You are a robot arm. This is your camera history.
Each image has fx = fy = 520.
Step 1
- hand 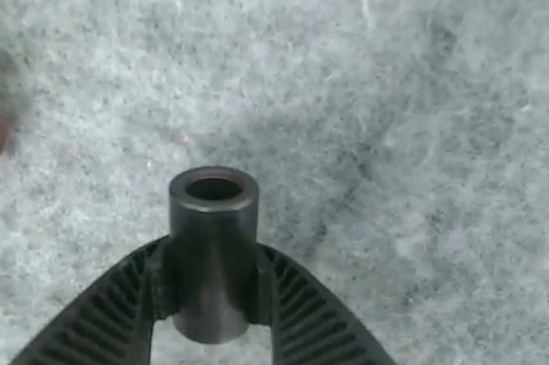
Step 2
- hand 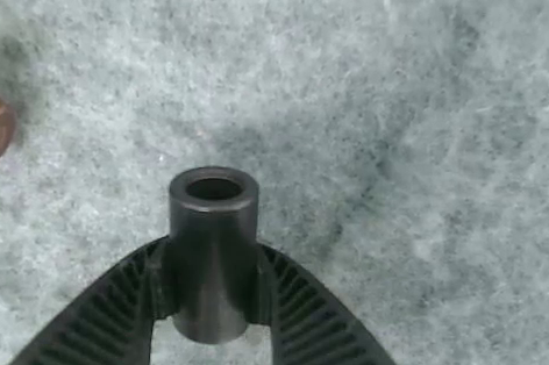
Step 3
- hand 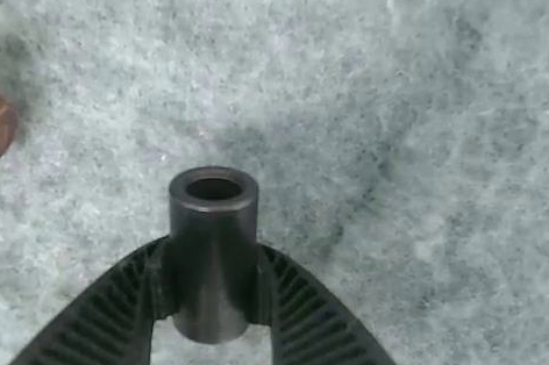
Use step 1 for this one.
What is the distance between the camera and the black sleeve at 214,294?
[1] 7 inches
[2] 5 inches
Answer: [2]
